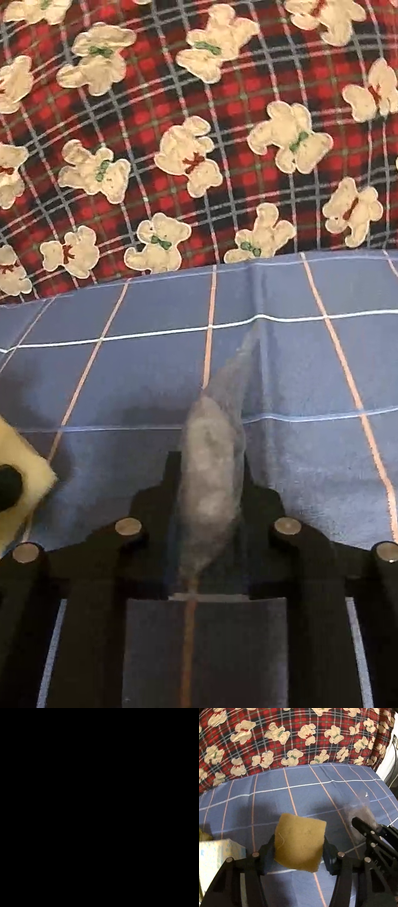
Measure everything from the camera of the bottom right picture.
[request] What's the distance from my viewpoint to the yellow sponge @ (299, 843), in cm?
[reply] 9.4 cm
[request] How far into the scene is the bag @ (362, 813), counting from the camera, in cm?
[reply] 12.7 cm
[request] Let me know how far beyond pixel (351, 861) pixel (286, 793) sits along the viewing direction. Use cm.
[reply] 16.6 cm
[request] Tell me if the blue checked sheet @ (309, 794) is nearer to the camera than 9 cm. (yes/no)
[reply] no
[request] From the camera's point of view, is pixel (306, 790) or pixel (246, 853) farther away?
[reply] pixel (306, 790)
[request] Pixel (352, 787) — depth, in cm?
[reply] 24.8 cm
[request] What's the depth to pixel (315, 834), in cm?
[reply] 10.1 cm
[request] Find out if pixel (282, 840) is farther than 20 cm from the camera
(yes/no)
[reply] no
